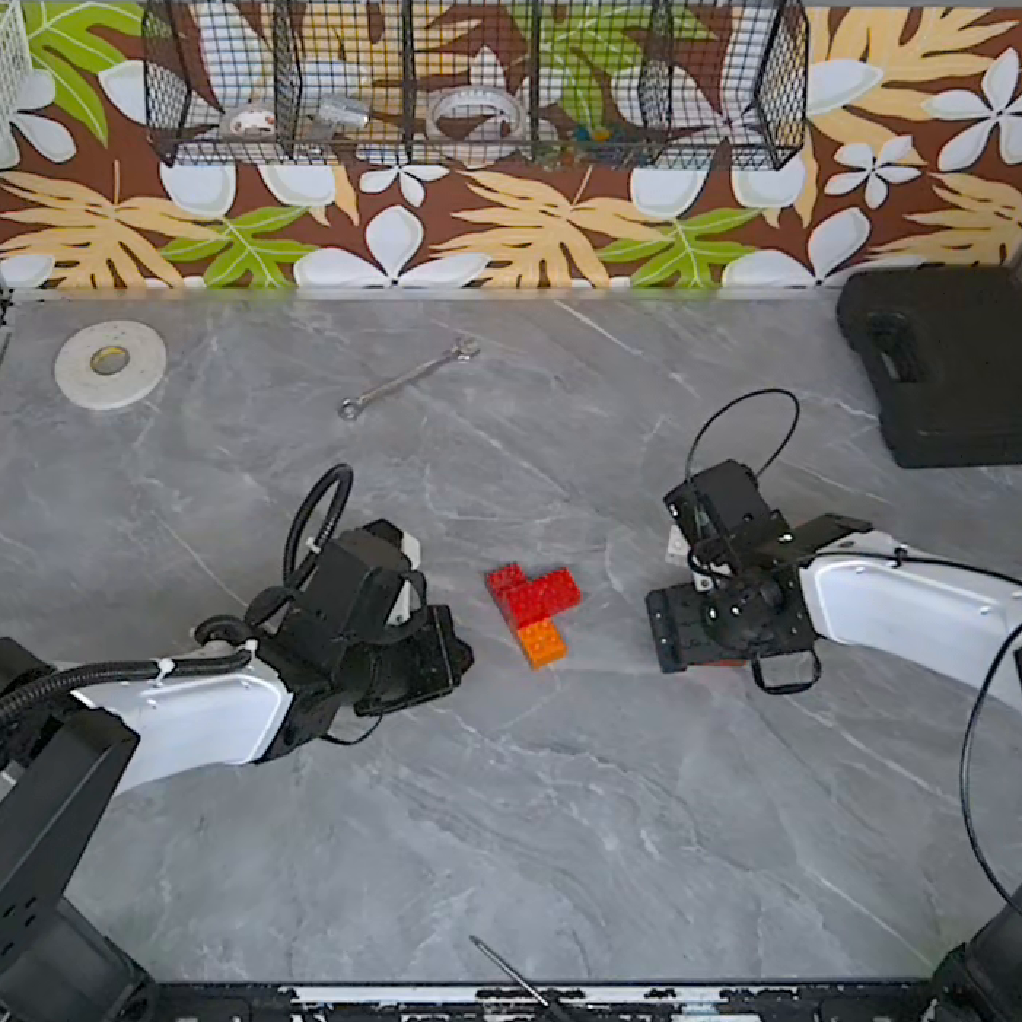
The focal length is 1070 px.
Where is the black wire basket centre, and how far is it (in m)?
(413, 47), 0.985 m
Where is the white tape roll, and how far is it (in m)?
(107, 363), 1.157 m
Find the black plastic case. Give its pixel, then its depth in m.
(965, 365), 1.096 m
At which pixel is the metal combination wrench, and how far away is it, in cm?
(458, 347), 119.4 cm
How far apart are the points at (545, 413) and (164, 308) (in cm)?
45.9
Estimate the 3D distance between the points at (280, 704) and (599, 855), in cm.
34.5
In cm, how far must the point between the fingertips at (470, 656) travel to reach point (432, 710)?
5.9
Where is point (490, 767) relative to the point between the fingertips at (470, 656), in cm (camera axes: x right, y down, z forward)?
1.7, 8.8, -2.1
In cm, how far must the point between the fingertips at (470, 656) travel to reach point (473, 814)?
12.6
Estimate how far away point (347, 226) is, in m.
1.196
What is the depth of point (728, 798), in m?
0.876
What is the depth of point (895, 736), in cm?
90.6
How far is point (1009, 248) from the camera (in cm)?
122.4
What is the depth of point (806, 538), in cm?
70.3
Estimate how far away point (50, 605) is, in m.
0.985
